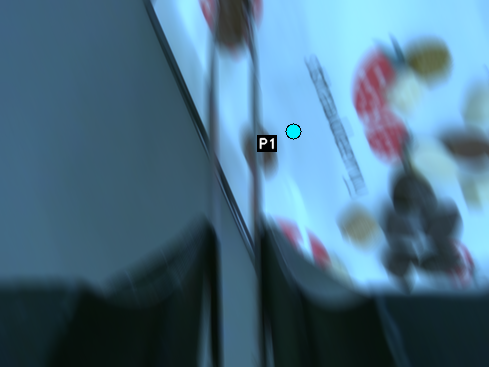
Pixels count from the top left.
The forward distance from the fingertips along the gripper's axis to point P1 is 4.2 inches.
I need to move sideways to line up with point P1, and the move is 1.7 inches to the right.
